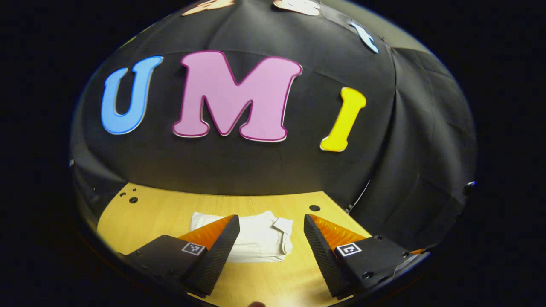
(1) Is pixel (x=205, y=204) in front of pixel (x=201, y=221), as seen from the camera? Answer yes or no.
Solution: no
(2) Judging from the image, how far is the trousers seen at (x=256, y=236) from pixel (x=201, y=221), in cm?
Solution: 20.4 cm
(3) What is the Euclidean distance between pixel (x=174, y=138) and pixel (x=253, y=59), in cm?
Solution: 35.8 cm
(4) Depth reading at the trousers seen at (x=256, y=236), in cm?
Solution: 37.5 cm
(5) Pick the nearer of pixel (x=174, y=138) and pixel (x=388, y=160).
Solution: pixel (x=174, y=138)
